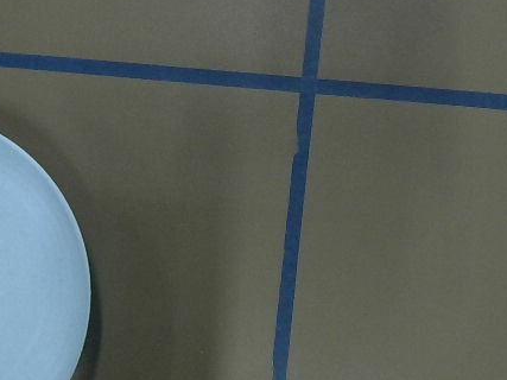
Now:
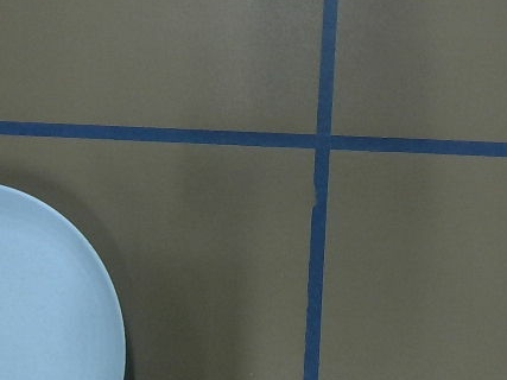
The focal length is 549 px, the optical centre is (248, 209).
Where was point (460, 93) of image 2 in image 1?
[457, 38]
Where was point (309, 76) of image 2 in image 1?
[297, 13]
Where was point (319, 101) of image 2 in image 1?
[307, 41]
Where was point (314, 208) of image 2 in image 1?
[295, 156]
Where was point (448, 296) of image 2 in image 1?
[429, 253]
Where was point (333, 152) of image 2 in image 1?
[318, 97]
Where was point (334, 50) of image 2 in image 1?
out of view
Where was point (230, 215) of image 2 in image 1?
[207, 160]
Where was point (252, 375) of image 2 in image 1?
[223, 326]
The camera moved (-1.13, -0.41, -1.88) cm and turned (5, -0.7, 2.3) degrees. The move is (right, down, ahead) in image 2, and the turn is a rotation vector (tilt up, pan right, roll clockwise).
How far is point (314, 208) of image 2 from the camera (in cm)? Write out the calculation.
In image 1: (295, 156)
Lens distortion: small
With the camera's turn undone = (295, 156) rotated by (-5, 0.7, -2.3) degrees = (300, 202)
Shift in x = 300 - 314 = -14 px
Pixels from centre = 300 - 248 = 52 px
Depth = (focal length * move right - pixels from centre * move ahead) / shift = (549 * (-1.13) - 52 * (-1.88)) / (-14) = (-620.37 - (-97.76)) / (-14) = -522.61 / (-14) = 37.3 cm
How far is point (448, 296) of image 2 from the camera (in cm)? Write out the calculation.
In image 1: (429, 253)
Lens distortion: small
With the camera's turn undone = (429, 253) rotated by (-5, 0.7, -2.3) degrees = (441, 294)
Shift in x = 441 - 448 = -7 px, too small to triangulate
Depth: about 36.8 cm
